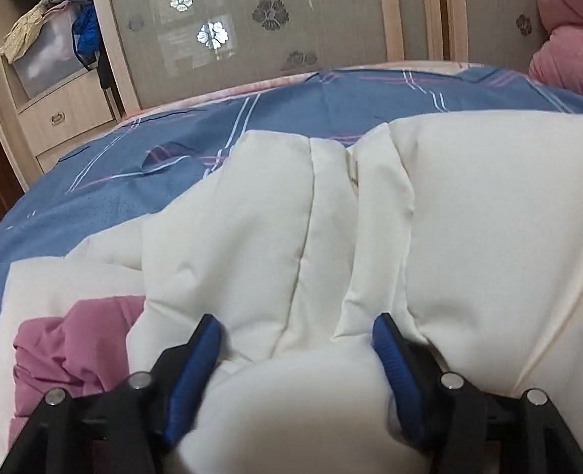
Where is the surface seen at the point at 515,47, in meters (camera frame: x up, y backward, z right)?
(0.633, -0.672, 0.735)

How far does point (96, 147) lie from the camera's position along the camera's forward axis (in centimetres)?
53.8

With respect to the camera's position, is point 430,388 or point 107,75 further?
point 107,75

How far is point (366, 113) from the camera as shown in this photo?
0.396m

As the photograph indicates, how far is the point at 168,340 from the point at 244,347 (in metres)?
0.026

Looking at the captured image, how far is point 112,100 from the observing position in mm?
808

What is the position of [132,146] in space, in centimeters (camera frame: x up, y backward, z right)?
(14.6, -43.7, -25.7)

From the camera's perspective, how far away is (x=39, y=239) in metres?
0.228

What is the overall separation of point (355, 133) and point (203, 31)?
2.034ft

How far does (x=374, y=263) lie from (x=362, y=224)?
1.5 centimetres

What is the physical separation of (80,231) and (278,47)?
722 millimetres

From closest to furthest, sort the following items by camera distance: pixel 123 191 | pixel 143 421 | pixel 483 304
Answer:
1. pixel 143 421
2. pixel 483 304
3. pixel 123 191

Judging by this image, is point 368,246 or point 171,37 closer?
point 368,246

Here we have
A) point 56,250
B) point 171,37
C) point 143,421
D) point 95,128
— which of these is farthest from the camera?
point 95,128

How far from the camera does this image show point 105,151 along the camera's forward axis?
1.558 feet

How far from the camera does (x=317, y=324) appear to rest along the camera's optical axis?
0.105 meters

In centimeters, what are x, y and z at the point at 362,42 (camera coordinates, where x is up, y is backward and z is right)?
(53.4, -70.9, 19.3)

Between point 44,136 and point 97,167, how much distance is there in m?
0.805

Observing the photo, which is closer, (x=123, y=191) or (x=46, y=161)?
(x=123, y=191)

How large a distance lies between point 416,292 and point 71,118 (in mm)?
1164

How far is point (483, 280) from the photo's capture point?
76mm

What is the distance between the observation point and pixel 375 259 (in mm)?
102

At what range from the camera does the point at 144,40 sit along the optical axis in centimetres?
65.8
